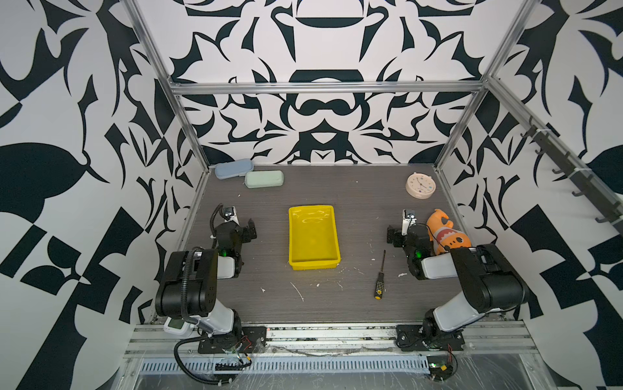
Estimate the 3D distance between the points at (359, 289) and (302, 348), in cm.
26.2
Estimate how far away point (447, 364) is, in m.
0.721
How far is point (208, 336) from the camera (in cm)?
57.4
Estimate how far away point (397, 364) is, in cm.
71.7
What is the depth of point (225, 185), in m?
1.188
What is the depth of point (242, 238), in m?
0.852
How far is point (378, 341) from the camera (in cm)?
75.4
